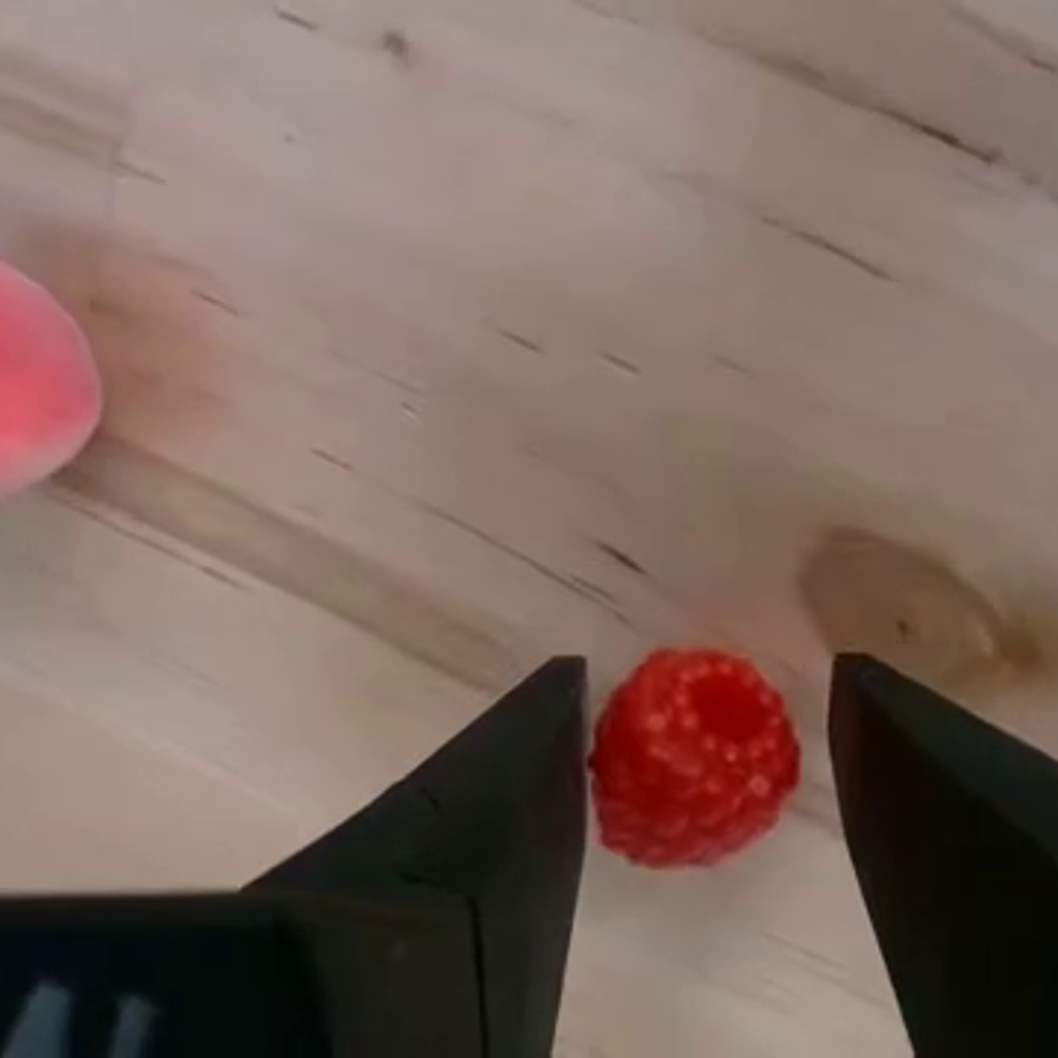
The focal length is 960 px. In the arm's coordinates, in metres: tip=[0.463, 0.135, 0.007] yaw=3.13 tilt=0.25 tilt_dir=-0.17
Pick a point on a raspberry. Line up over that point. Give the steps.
Raspberry: at (695, 756)
Spot straight below the gripper: (726, 694)
Gap right in the picture ≈ -0.002 m
Gap up in the picture ≈ -0.003 m
Picture right, in the arm's axes = (cos(yaw), sin(yaw)) = (cos(3.13), sin(3.13)) = (-1.000, 0.012)
Picture up, in the arm's axes = (-sin(yaw), cos(yaw)) = (-0.012, -1.000)
Move = gap right * picture right + gap up * picture up = -0.002 * (-1.000, 0.012) + (-0.003) * (-0.012, -1.000) = (0.002, 0.003) m
New position = tip + move = (0.463, 0.135) + (0.002, 0.003) = (0.465, 0.138) m
Distance to move = sqrt(0.002^2 + 0.003^2) = 0.004 m
Lined up before the move (within 0.02 m)? 0.004 < 0.02, so yes
